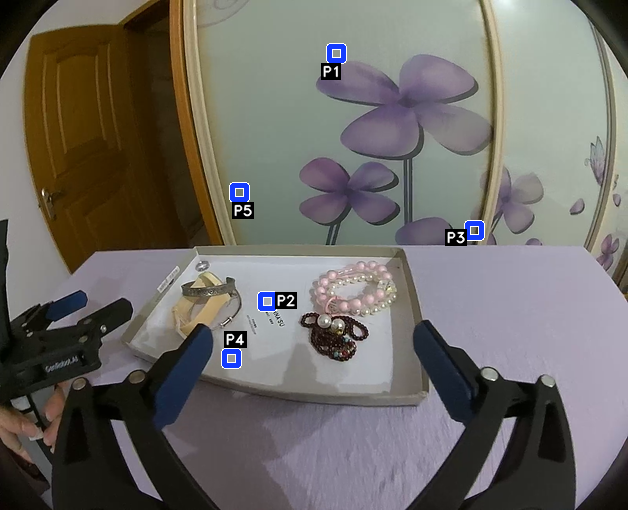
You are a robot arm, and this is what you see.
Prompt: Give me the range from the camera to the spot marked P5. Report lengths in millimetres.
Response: Roughly 669 millimeters.

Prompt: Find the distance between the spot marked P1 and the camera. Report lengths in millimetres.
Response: Roughly 425 millimeters.

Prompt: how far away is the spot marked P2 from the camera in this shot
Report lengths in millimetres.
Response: Roughly 265 millimeters.

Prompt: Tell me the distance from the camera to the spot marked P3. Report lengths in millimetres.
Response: Roughly 637 millimeters.

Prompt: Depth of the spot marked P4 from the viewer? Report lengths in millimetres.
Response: Roughly 204 millimeters.

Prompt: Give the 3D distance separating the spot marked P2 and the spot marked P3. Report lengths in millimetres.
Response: Roughly 683 millimeters.

